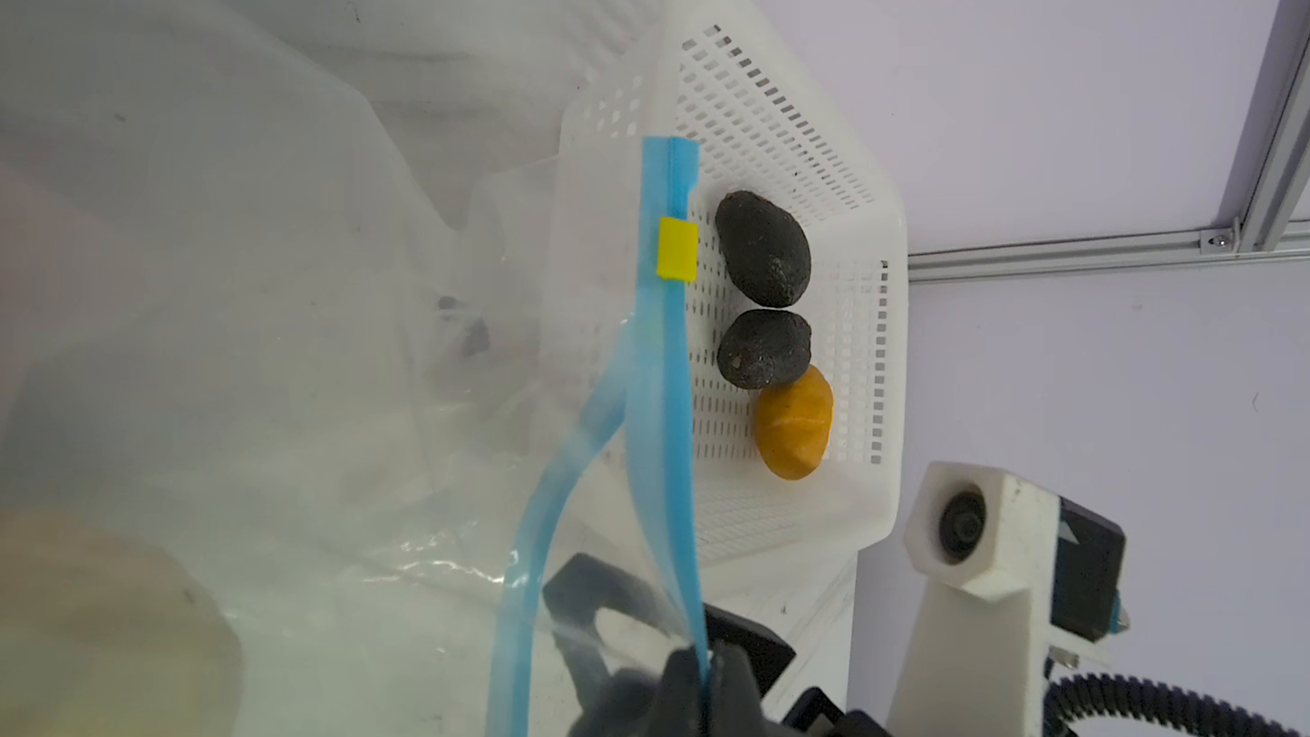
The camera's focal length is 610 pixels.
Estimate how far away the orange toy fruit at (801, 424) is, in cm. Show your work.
Real size ≈ 6.6 cm
Endpoints: (757, 448), (832, 408)
Size in pixels = √((832 − 757)² + (448 − 408)²) = 85 px
Distance from the camera = focal length × real size / size in pixels = 610 × 6.6 / 85 = 47.4 cm
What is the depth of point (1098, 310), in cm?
71.7
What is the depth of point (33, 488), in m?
0.17
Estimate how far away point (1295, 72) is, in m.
0.44
